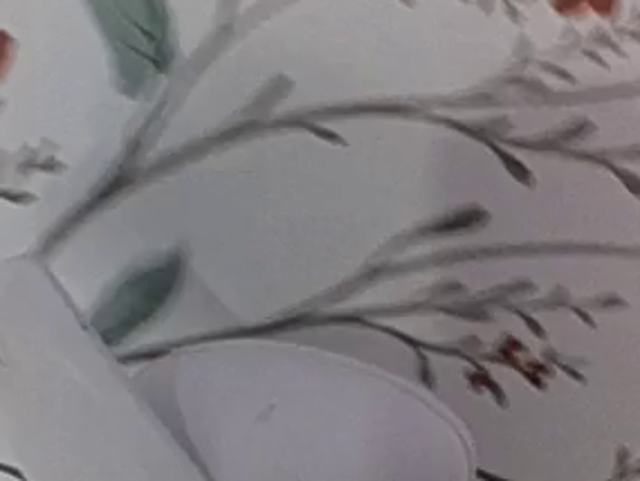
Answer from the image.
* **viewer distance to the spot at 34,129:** 11.4 centimeters
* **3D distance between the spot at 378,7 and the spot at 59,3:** 4.9 centimeters
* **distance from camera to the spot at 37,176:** 11.4 centimeters
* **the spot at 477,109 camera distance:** 10.8 centimeters
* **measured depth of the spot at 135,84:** 11.2 centimeters
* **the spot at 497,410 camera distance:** 11.1 centimeters
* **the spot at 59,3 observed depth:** 11.2 centimeters
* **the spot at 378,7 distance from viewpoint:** 10.8 centimeters
